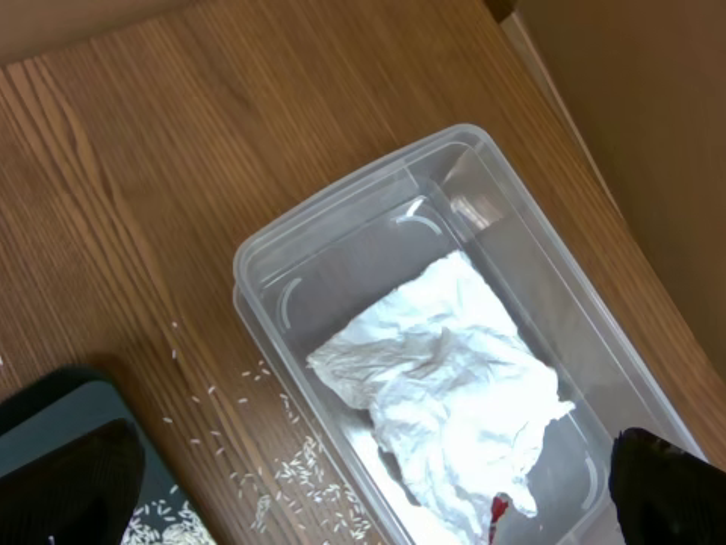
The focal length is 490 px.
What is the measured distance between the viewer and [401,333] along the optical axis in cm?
35.0

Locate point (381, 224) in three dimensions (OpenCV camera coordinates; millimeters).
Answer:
(16, -38, 397)

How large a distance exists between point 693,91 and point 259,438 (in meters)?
0.42

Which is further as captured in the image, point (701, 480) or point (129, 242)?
point (129, 242)

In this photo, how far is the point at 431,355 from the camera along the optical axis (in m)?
0.34

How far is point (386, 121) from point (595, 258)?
226 millimetres

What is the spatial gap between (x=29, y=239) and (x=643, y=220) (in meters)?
0.52

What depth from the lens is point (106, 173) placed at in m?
0.37

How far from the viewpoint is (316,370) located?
12.62 inches

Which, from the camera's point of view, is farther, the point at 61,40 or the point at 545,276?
the point at 61,40

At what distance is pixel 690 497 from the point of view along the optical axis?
71 millimetres

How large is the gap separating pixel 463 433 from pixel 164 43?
1.245ft

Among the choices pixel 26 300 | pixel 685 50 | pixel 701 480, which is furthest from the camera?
pixel 685 50

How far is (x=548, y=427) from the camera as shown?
0.39 m

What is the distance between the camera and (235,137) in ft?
1.30

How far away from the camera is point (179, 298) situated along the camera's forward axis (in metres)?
0.36

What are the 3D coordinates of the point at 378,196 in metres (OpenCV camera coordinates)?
(0.011, -0.052, 0.338)

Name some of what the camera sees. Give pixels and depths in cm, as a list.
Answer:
- crumpled napkin [446,380]: 33.0 cm
- red wrapper [499,512]: 33.4 cm
